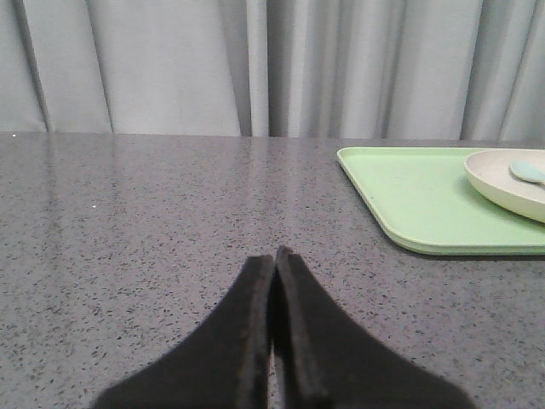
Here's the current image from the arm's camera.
Tell me: pixel column 122, row 282 or the tray at pixel column 409, row 188, which is nearer the camera? Reply in plain English.

The nearer to the camera, of pixel column 122, row 282 and the tray at pixel column 409, row 188, is pixel column 122, row 282.

Check whether pixel column 335, row 278 lies at a greater depth than pixel column 157, row 103. Answer yes or no.

no

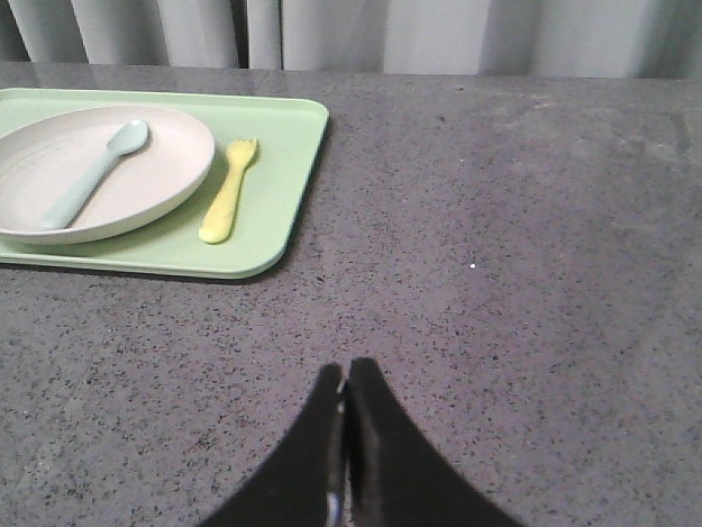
Tell me: the fork at pixel column 227, row 197 or pixel column 326, row 335, which is nearer the camera? Reply in plain English.

The nearer to the camera, of the fork at pixel column 227, row 197 and pixel column 326, row 335, is pixel column 326, row 335.

Check whether the plate at pixel column 158, row 164 lies at a greater depth than pixel column 291, row 282. Answer yes or no.

yes

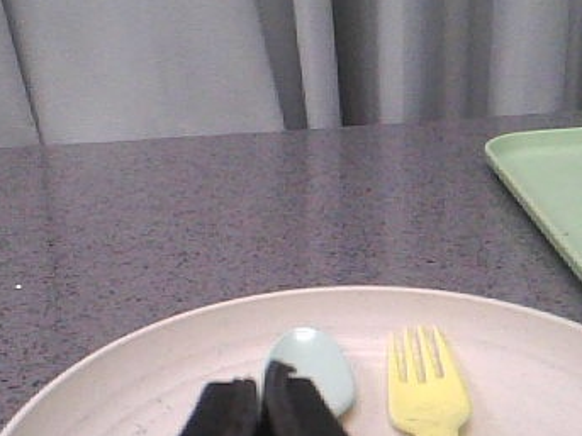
Tell me: the pale-yellow fork at pixel column 435, row 433 or pixel column 195, row 67, which is nearer the camera? Reply in plain English.

The nearer to the camera, of the pale-yellow fork at pixel column 435, row 433 and pixel column 195, row 67, is the pale-yellow fork at pixel column 435, row 433.

Check whether pixel column 509, row 236 lies at a greater depth than pixel column 263, row 75. Answer yes or no.

no

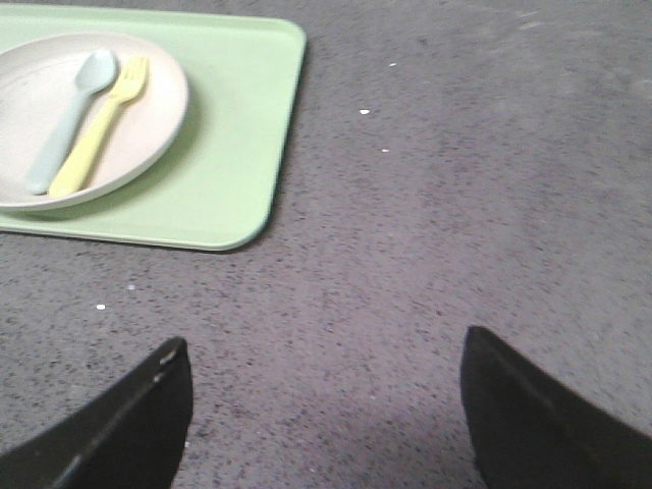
Tell me: the tray at pixel column 239, row 153 or pixel column 629, row 276, which is nearer the camera? Reply in plain English.

The nearer to the camera, of the tray at pixel column 239, row 153 and pixel column 629, row 276, is pixel column 629, row 276.

Check whether pixel column 276, row 374 lies at a greater depth than pixel column 252, row 159. Answer yes or no.

no

